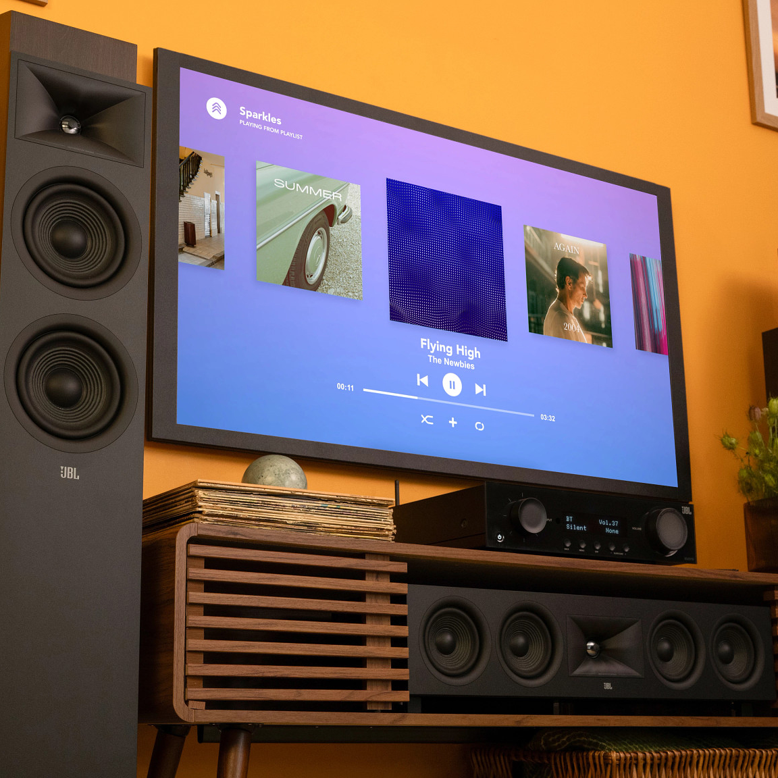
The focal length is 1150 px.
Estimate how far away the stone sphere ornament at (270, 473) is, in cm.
170.0
